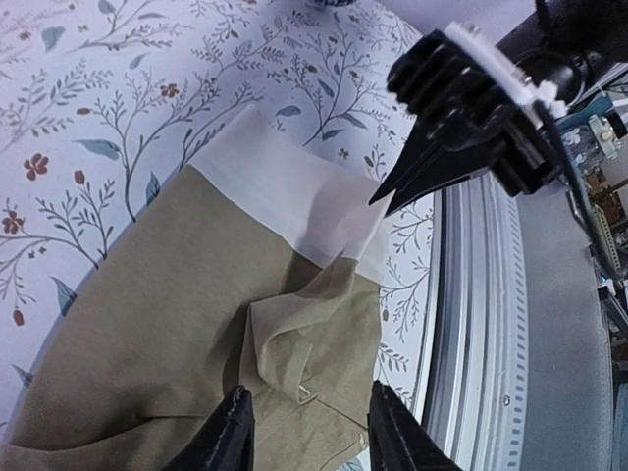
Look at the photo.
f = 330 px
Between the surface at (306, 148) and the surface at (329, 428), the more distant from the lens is the surface at (306, 148).
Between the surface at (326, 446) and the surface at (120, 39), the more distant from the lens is the surface at (120, 39).
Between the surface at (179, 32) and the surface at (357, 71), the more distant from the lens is the surface at (357, 71).
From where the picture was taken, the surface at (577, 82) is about 13 centimeters away.
